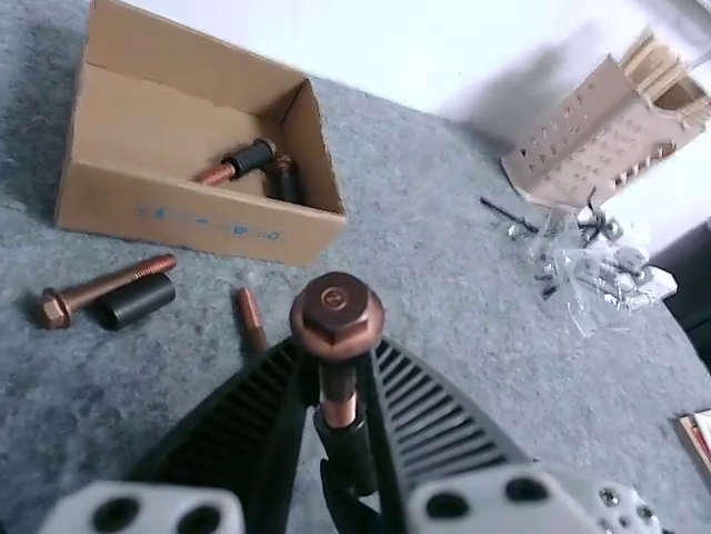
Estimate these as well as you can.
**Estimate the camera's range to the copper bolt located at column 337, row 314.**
about 0.111 meters

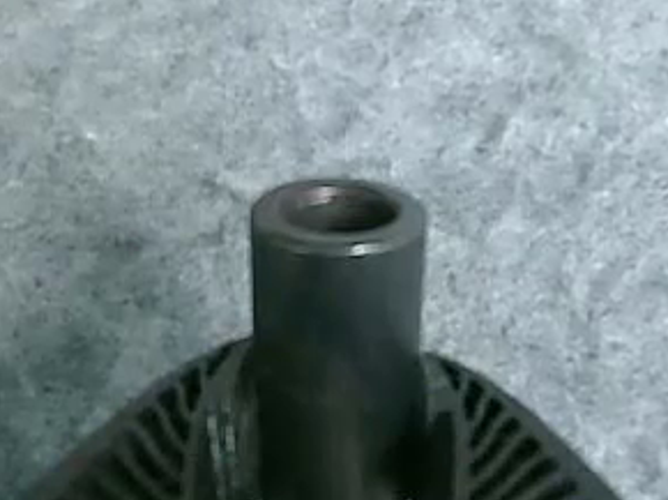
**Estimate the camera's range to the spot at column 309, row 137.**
about 0.201 meters

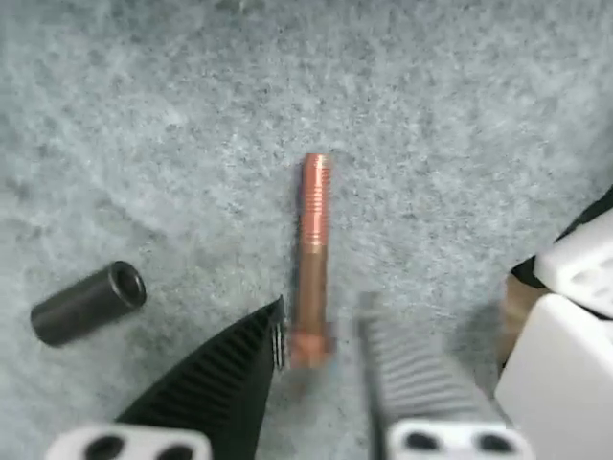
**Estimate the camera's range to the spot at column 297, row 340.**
about 0.153 meters

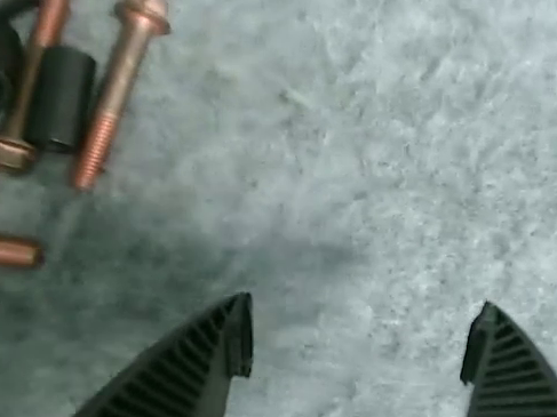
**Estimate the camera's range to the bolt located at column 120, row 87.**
about 0.186 meters

